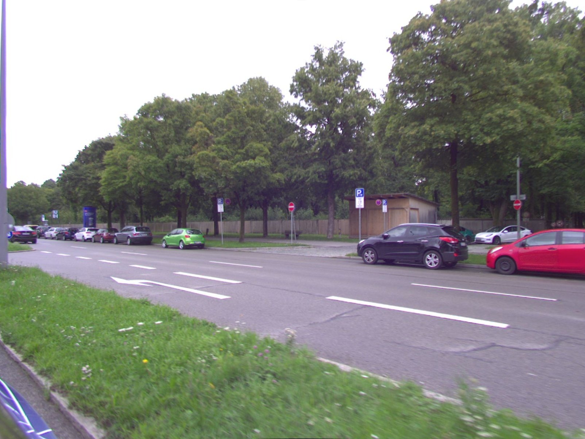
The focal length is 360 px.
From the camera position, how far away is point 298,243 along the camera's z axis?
1142 inches

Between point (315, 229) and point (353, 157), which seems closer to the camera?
point (353, 157)

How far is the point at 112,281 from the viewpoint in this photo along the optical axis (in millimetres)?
9741

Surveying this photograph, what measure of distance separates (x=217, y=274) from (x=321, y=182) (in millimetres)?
21372

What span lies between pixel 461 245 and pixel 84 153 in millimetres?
42195

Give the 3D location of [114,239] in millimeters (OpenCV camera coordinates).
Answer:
(-15646, 1720, 32677)

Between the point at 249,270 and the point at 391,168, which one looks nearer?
the point at 249,270

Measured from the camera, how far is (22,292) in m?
6.50

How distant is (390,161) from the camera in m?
38.7

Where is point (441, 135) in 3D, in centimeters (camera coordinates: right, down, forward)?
(542, -294, 1307)

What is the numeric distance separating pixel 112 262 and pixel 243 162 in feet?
38.5

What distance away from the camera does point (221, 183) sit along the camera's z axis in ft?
80.1

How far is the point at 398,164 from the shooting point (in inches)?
1557

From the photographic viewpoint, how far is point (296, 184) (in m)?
32.9

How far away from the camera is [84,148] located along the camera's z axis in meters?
42.1

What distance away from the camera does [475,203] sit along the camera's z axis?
5054cm

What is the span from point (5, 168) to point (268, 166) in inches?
661

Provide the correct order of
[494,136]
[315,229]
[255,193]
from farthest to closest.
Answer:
[315,229]
[255,193]
[494,136]

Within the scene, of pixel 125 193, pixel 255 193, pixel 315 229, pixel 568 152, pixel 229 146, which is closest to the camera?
pixel 568 152

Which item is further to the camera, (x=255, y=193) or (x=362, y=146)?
(x=362, y=146)

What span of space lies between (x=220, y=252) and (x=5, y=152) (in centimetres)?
1418

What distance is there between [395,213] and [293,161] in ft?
32.1

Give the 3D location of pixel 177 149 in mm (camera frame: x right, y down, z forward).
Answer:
(-9149, -5408, 29468)
